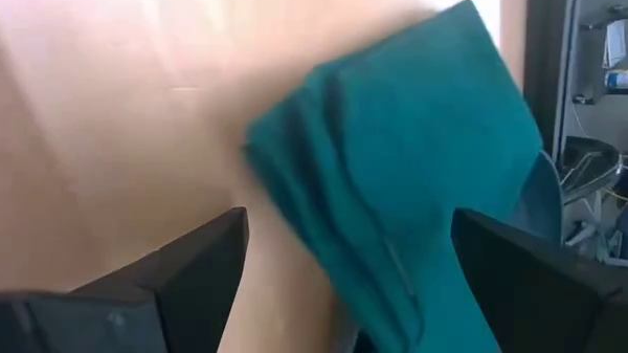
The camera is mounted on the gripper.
Which is nearest the camera out of the surface at 110,115 and the folded teal cloth @ 398,183?
The surface at 110,115.
Calculate the distance from the surface at 39,127 to the folded teal cloth @ 398,183. [centimeters] No need to be exact.
11 centimeters.
The surface at 157,79: less than 20 centimeters from camera? Return a boolean.
True
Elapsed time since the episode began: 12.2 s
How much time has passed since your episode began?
12.2 seconds have passed since the episode began.
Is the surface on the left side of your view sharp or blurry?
Blurry, with soft detail
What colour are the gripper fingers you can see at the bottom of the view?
The gripper fingers are black.
What's the camera's distance to the surface at 163,101? [centimeters] No need to be exact.
9 centimeters.
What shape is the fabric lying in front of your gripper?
It is roughly rectangular, with a folded strip along one side.
